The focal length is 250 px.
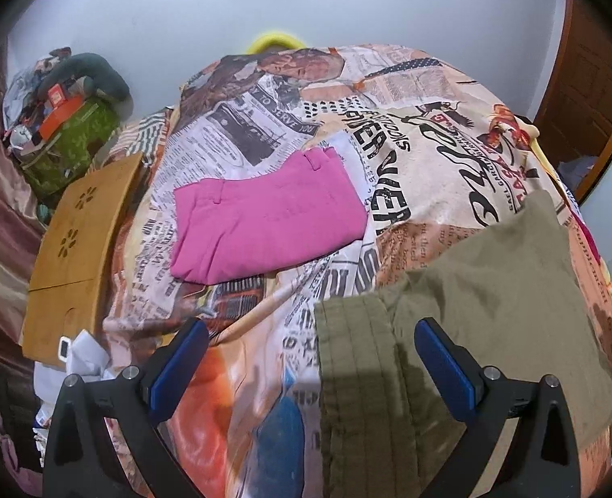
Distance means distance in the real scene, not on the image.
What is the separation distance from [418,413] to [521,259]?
0.19 m

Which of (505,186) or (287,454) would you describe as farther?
(505,186)

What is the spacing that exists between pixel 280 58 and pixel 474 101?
459mm

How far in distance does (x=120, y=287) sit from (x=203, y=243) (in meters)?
0.22

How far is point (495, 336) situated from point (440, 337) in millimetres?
89

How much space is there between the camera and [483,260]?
7.59 inches

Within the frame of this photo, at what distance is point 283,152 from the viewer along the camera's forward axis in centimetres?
40.5

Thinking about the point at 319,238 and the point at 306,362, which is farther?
the point at 319,238

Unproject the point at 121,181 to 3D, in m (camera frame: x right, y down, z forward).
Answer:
(-0.425, -0.155, 0.441)

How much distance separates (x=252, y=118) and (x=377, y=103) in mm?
255

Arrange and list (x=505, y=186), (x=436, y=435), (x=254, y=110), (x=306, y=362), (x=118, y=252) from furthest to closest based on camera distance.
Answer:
1. (x=254, y=110)
2. (x=118, y=252)
3. (x=505, y=186)
4. (x=306, y=362)
5. (x=436, y=435)

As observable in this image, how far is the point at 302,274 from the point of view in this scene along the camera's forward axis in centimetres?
24.6

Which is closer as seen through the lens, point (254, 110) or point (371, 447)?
point (371, 447)

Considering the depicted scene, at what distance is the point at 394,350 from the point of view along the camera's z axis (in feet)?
0.46

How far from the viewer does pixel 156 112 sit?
651mm

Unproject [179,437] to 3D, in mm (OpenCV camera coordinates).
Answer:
(-123, 180, 164)

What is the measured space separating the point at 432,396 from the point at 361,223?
0.606 feet

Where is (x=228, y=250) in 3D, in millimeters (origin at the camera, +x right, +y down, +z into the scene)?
(-91, 1, 285)

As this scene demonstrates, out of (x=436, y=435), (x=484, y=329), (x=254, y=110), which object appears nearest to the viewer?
(x=436, y=435)

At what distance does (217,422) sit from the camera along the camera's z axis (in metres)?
0.19

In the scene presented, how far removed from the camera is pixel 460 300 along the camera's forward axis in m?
0.15

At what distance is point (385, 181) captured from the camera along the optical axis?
0.877ft

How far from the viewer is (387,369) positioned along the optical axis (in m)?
0.13
